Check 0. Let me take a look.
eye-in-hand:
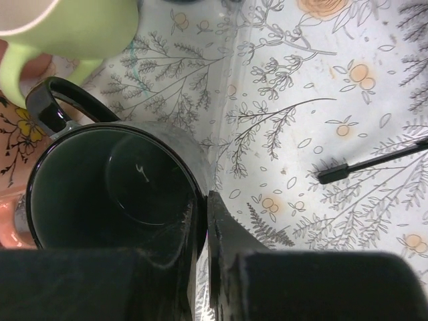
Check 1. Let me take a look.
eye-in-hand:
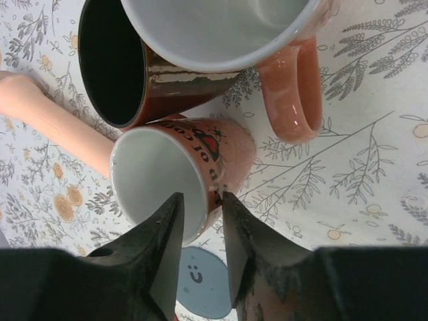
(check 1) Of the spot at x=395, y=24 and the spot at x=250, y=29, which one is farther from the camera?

the spot at x=250, y=29

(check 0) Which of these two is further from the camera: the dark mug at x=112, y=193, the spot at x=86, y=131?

the dark mug at x=112, y=193

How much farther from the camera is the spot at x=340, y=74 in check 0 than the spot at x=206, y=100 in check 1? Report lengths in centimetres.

3.4 cm

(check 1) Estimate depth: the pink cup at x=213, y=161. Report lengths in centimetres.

14.5 cm

